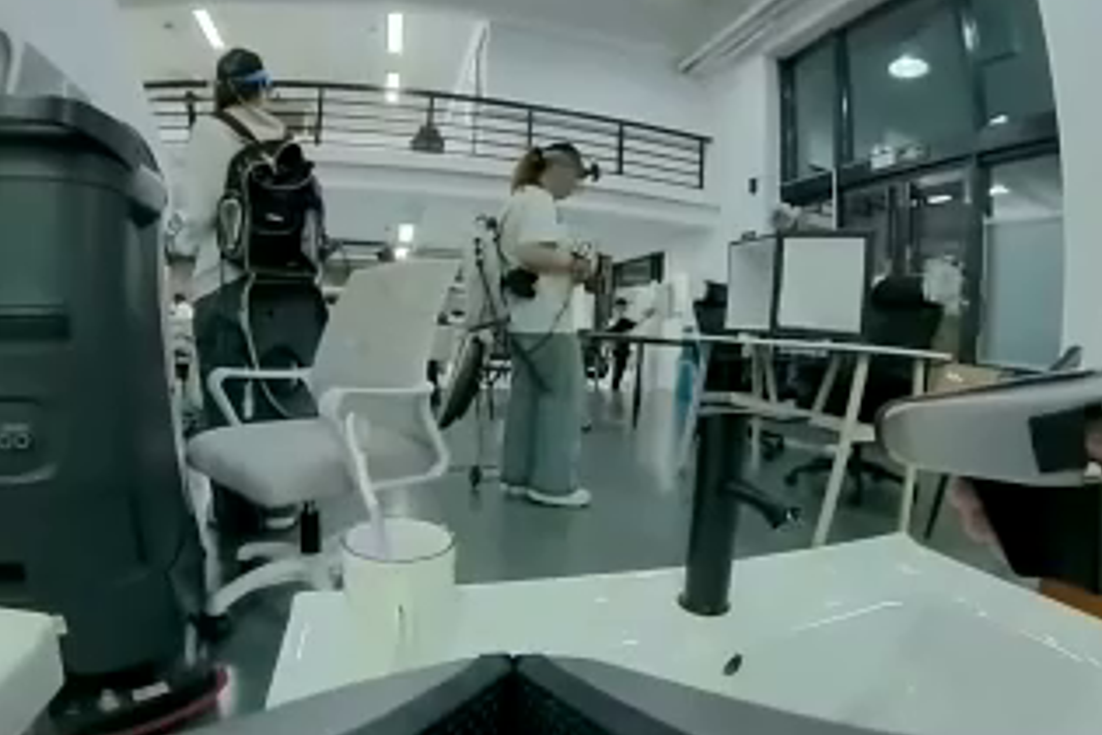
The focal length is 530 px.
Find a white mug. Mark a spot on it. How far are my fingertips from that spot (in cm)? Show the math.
Where the fingertips would meet: pixel (539, 654), depth: about 11.0 cm
White mug: pixel (400, 565), depth: about 30.8 cm
Forward = object depth - fingertip depth = 30.8 - 11.0 = 19.8 cm
Right of the fingertips: about -6.9 cm
Down from the fingertips: about 4.0 cm
Straight-line distance = sqrt(forward^2 + right^2 + down^2) = sqrt(19.8^2 + (-6.9)^2 + 4.0^2) = 21.3 cm
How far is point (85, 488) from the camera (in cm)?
66.6
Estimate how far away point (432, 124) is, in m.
5.70
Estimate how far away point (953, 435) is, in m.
0.16
